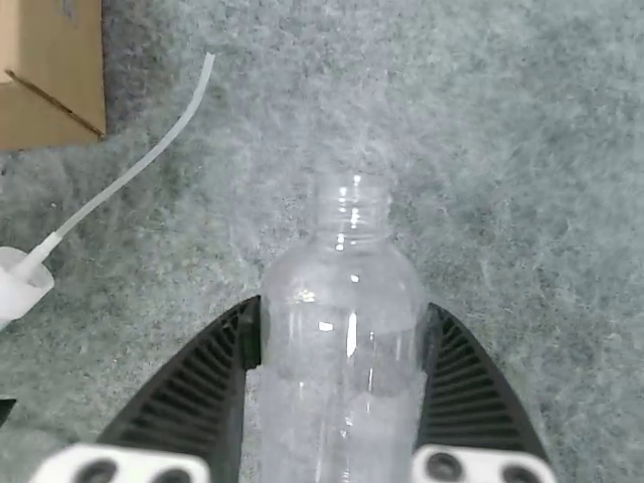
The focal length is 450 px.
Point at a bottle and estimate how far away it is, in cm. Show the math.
Location: (325, 301)
Edges: (261, 328), (418, 329)
Apparent size = sqrt((418 - 261)**2 + (329 - 328)**2) = 157 px
Physical size ~ 4.6 cm
Distance = focal length * physical size / apparent size = 450 * 4.6 / 157 = 13.2 cm
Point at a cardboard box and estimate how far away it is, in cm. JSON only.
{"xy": [52, 98], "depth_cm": 14.3}
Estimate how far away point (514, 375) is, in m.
0.171
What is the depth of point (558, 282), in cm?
17.4
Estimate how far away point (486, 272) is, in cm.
17.5
